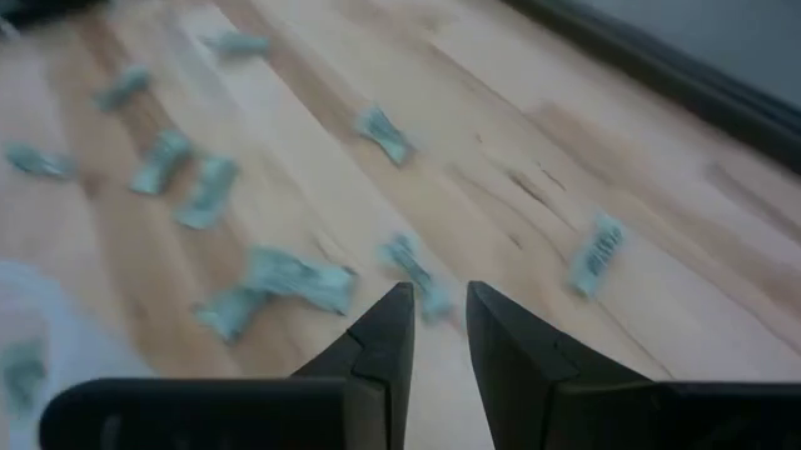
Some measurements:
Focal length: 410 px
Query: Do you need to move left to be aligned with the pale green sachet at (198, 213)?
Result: yes
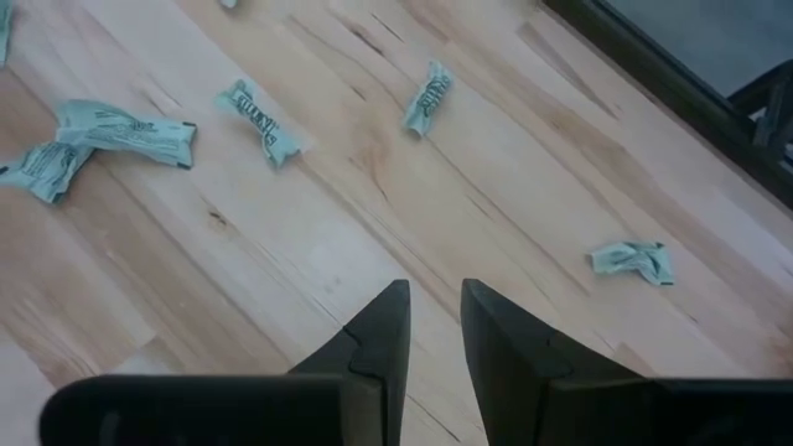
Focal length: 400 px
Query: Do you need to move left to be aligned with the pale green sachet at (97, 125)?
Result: yes
